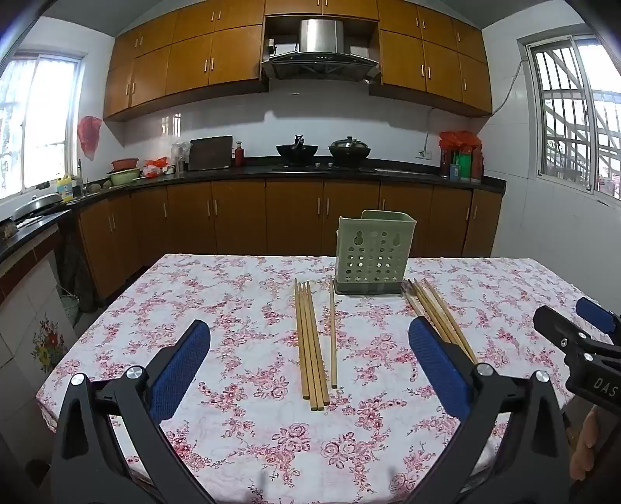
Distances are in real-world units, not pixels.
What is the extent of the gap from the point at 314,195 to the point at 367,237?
1.199 metres

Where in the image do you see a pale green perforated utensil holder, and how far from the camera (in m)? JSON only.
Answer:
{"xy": [372, 256], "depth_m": 0.403}

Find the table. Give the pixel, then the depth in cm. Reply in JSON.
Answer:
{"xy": [233, 426], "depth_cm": 18.5}

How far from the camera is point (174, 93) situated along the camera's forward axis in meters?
1.375

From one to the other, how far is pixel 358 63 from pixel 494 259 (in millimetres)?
1562

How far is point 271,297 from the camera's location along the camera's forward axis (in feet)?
1.364

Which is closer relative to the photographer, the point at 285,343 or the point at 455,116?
the point at 285,343

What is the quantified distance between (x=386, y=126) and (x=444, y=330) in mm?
2028

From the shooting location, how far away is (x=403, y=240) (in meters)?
0.390

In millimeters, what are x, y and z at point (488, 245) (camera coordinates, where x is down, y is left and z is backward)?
(-59, -1568, -1682)

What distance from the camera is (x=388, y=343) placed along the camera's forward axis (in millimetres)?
308

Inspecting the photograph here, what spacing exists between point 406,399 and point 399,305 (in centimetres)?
20.0

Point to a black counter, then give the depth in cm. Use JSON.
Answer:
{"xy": [310, 172], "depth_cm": 148.5}

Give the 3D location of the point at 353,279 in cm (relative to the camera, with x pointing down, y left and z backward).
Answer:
(4.9, -7.8, -42.3)

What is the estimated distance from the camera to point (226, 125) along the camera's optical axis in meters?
1.834

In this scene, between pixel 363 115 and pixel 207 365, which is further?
pixel 363 115

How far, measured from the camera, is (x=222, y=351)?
286 mm

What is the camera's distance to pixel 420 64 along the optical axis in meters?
1.310

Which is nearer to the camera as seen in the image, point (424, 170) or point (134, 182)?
point (134, 182)

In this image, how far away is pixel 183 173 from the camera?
1.771 meters
